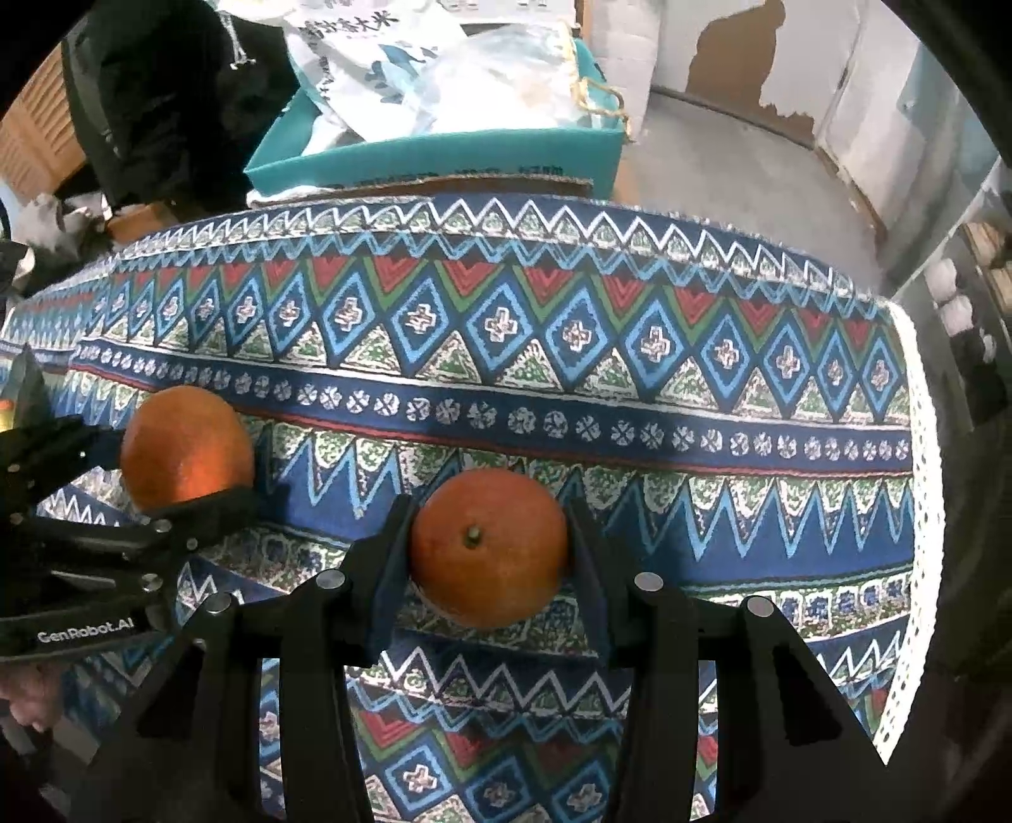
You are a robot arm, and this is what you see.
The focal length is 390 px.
- Could you tell me whether the smaller orange would fit into a gap 2 centimetres wide?
A. No
B. Yes
- A
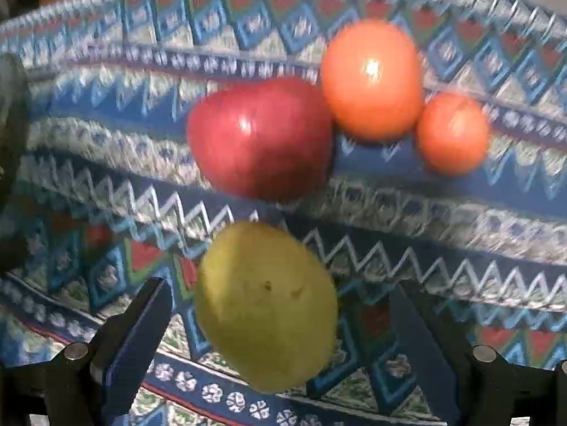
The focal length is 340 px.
- Could you tell me whether the red apple would fit into a gap 20 centimetres wide?
A. Yes
B. No
- A
